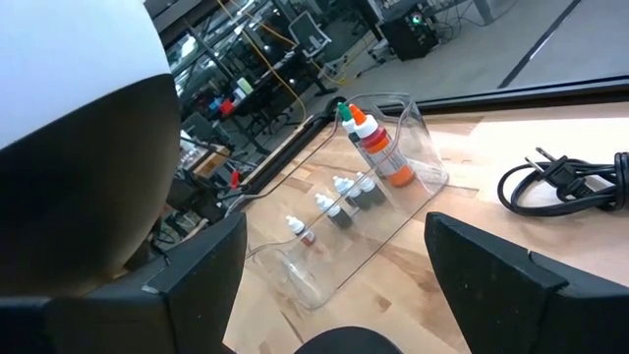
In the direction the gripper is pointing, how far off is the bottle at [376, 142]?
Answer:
27.5 centimeters
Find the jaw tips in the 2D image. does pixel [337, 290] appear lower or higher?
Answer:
lower
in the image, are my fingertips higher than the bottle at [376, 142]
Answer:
no
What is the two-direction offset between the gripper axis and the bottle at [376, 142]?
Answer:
6.4 centimeters to the right, then 4.1 centimeters down
